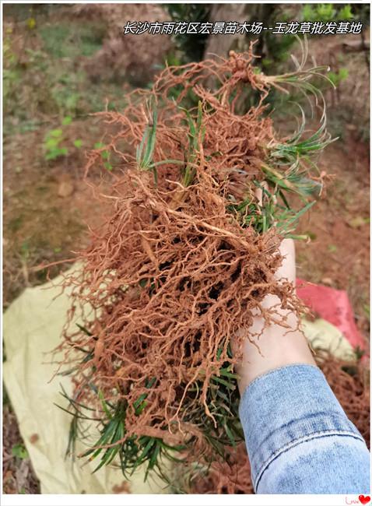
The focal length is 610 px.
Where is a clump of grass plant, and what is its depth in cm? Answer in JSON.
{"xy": [184, 263], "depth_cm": 44.6}
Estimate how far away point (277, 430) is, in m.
0.43
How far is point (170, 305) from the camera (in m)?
0.45
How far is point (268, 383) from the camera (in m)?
0.46
